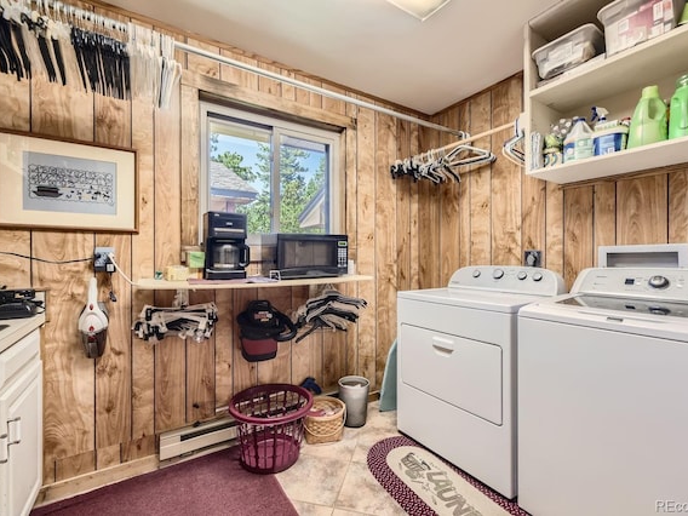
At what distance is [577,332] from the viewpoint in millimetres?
1209

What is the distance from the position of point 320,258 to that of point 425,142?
5.20 feet

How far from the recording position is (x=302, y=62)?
212cm

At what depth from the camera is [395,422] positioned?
2218 millimetres

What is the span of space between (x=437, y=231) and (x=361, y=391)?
1.48 metres

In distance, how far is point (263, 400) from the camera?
208 cm

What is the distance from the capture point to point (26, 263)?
1.50 metres

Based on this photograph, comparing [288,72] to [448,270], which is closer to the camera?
[288,72]

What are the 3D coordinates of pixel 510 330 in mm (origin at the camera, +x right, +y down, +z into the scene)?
(747, 323, 1446)

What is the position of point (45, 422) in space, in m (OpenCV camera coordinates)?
(-1.42, 0.78, 1.54)

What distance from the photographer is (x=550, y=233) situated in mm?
2069

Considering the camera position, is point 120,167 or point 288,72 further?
point 288,72

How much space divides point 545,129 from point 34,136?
2586mm

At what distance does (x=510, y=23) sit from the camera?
173 cm

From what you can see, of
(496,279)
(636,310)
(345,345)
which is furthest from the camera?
(345,345)

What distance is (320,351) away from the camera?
2.36 m

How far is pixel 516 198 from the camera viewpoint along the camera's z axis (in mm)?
2245

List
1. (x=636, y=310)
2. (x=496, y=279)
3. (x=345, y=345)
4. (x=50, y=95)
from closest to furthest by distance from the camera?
(x=636, y=310)
(x=50, y=95)
(x=496, y=279)
(x=345, y=345)

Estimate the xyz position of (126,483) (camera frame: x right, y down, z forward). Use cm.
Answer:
(-111, 115, 165)

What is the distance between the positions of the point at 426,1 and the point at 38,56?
5.47ft

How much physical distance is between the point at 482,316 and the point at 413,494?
35.4 inches

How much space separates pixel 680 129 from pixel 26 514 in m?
2.98
